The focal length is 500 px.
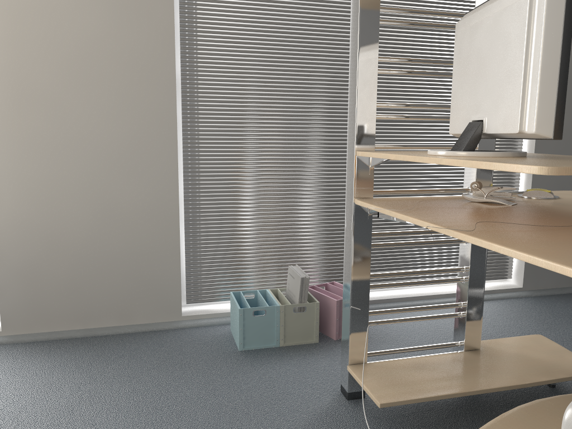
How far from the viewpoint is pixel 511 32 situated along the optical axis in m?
1.13

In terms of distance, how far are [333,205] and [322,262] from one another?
312 millimetres

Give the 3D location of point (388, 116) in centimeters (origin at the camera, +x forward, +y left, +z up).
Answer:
(168, -35, 33)

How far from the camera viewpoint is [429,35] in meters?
2.63

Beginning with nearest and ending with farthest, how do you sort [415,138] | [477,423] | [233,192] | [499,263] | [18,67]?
[477,423] → [18,67] → [233,192] → [415,138] → [499,263]

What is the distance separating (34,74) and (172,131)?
62 cm

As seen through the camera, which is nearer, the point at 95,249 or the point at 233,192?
the point at 95,249

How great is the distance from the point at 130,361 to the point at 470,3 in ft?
8.14

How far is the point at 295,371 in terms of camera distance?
78.4 inches

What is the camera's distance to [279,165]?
2.53 m

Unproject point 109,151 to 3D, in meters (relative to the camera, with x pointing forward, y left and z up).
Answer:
(2.24, 0.80, 0.29)

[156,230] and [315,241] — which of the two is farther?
[315,241]

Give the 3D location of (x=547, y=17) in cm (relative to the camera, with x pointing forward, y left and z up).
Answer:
(103, -54, 41)

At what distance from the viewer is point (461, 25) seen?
4.76 feet

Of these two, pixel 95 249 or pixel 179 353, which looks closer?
pixel 179 353

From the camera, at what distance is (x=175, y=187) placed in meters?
2.34

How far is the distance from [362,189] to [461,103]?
0.42m

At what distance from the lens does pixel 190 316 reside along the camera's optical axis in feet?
8.07

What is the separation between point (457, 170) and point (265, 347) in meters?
1.48

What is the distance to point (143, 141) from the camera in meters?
2.27

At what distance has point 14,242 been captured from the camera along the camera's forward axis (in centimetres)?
220

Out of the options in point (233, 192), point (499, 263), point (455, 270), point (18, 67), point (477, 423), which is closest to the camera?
point (477, 423)

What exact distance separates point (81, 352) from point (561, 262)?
195 centimetres
